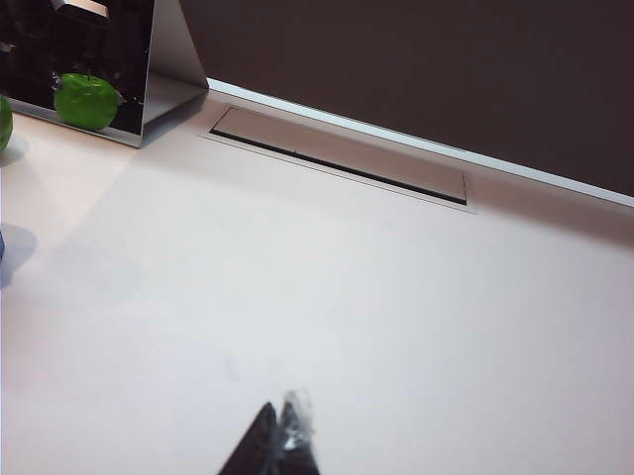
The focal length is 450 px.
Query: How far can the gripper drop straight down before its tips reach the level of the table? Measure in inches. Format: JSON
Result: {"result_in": 8.9}
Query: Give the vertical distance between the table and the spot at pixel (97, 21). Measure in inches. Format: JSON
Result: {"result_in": 5.0}
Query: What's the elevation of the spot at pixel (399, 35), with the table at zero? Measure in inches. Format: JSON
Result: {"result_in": 6.2}
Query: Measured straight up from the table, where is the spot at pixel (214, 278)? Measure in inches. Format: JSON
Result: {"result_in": 0.0}
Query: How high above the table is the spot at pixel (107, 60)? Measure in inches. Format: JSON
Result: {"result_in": 3.5}
